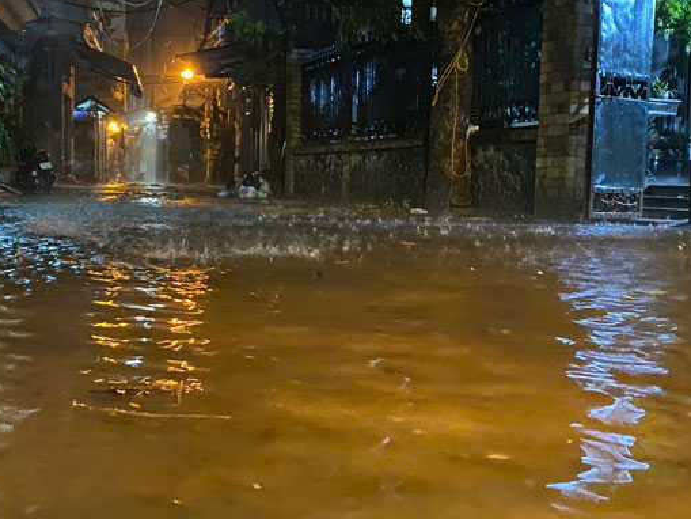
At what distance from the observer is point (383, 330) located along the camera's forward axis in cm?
320

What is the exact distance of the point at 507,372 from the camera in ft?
8.41

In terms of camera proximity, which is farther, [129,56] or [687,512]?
[129,56]

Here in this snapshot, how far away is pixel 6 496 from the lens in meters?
1.59

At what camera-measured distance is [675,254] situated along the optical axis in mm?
6315

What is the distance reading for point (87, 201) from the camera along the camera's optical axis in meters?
14.5

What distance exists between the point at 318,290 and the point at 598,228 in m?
5.75

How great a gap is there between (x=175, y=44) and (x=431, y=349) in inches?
1651

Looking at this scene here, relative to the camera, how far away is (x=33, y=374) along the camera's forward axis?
2484mm

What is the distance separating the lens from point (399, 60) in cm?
1536

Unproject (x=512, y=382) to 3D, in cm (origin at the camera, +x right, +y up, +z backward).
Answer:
(49, -36, -246)

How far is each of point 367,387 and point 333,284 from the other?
80.1 inches

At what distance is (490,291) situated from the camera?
13.9 ft

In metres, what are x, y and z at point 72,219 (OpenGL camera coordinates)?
(-3.08, 0.45, -9.61)

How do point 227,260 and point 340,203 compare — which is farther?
point 340,203

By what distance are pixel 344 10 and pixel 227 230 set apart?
27.0 feet

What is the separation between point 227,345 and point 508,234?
5.52m

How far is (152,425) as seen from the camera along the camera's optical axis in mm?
2027

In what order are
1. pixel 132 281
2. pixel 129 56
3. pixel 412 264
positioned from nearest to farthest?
pixel 132 281, pixel 412 264, pixel 129 56

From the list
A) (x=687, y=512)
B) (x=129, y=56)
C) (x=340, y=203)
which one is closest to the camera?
(x=687, y=512)

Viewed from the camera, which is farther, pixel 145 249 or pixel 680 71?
pixel 680 71

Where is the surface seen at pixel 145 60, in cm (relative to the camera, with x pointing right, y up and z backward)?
(-1045, 1044, -4447)

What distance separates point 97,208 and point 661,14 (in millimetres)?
8529
